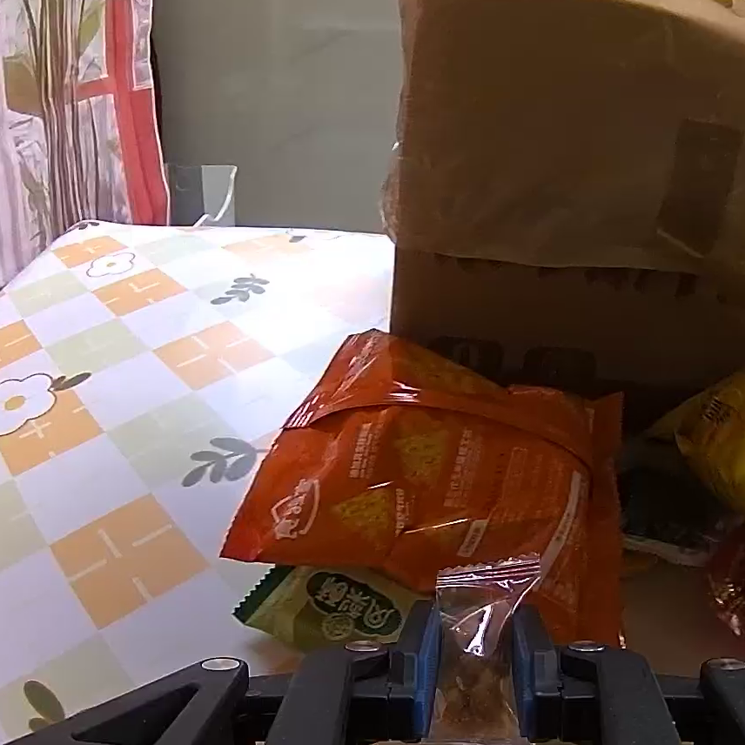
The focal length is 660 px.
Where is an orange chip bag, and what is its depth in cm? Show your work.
Position in the image: (432, 476)
Opposite edges: (276, 438), (618, 524)
Apparent size = √((618 - 276)² + (524 - 438)²) = 353 px
Real size ≈ 13.1 cm
Depth = focal length · real size / apparent size = 660 · 13.1 / 353 = 24.5 cm
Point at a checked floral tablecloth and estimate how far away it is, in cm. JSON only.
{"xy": [50, 415], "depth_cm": 30.0}
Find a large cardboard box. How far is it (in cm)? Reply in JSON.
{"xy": [659, 163], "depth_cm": 23.4}
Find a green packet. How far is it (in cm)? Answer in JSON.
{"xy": [328, 607], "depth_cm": 22.3}
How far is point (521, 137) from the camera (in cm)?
23.0
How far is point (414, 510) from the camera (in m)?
0.219
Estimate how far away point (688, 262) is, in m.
0.263
